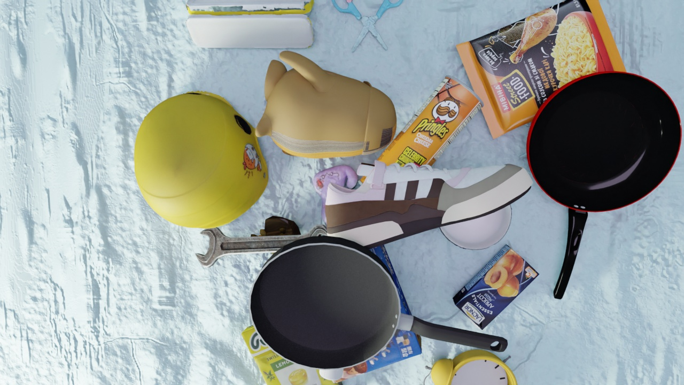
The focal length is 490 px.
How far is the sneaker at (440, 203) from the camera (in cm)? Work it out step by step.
Edges: (325, 226), (529, 175)
Actual span parallel to the image plane ≈ 30.0 cm
Apparent span = sqrt((529 - 325)^2 + (226 - 175)^2) = 210 px
Distance = focal length * actual span / apparent span = 490 * 30.0 / 210 = 70.0 cm
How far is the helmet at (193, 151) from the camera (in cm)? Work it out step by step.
Edges: (202, 91), (202, 229)
Actual span parallel to the image plane ≈ 22.0 cm
Apparent span = 229 - 91 = 138 px
Distance = focal length * actual span / apparent span = 490 * 22.0 / 138 = 78.1 cm
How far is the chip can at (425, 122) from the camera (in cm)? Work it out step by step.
Edges: (458, 80), (387, 164)
Actual span parallel to the image plane ≈ 17.4 cm
Apparent span = sqrt((458 - 387)^2 + (164 - 80)^2) = 110 px
Distance = focal length * actual span / apparent span = 490 * 17.4 / 110 = 77.5 cm
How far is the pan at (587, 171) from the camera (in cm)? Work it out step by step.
Edges: (643, 77), (556, 298)
Actual span parallel to the image plane ≈ 36.5 cm
Apparent span = sqrt((643 - 556)^2 + (298 - 77)^2) = 238 px
Distance = focal length * actual span / apparent span = 490 * 36.5 / 238 = 75.1 cm
